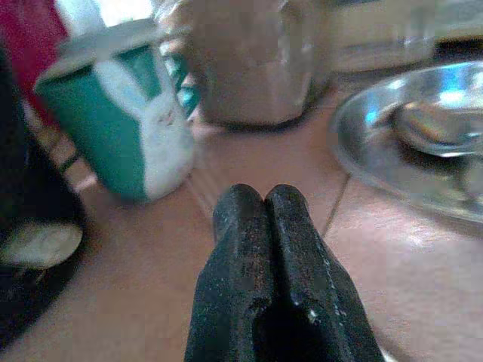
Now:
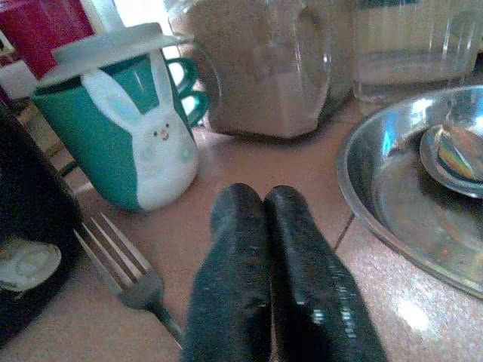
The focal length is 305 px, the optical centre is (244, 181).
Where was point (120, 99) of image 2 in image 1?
[127, 87]
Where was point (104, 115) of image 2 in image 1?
[112, 103]
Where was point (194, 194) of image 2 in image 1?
[194, 180]
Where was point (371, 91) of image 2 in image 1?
[347, 79]
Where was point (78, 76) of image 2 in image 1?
[89, 65]
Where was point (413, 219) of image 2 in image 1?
[398, 180]
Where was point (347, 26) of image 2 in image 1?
[324, 21]
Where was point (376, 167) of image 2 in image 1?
[360, 140]
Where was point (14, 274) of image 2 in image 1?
[39, 252]
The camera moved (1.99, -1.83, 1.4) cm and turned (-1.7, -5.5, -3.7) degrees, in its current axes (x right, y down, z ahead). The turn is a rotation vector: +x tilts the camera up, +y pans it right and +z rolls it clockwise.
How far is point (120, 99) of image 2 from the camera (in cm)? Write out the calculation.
In image 1: (127, 87)
Lens distortion: small
With the camera's turn undone = (127, 87) rotated by (1.7, 5.5, 3.7) degrees = (165, 74)
Shift in x = 165 - 120 = 45 px
Pixels from centre = 165 - 244 = -79 px
Depth = (focal length * move right - pixels from centre * move ahead) / shift = (305 * 1.99 - (-79) * 1.4) / 45 = (606.95 - (-110.6)) / 45 = 717.55 / 45 = 15.9 cm
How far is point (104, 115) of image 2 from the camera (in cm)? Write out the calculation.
In image 1: (112, 103)
Lens distortion: small
With the camera's turn undone = (112, 103) rotated by (1.7, 5.5, 3.7) degrees = (150, 89)
Shift in x = 150 - 104 = 46 px
Pixels from centre = 150 - 244 = -94 px
Depth = (focal length * move right - pixels from centre * move ahead) / shift = (305 * 1.99 - (-94) * 1.4) / 46 = (606.95 - (-131.6)) / 46 = 738.55 / 46 = 16.1 cm
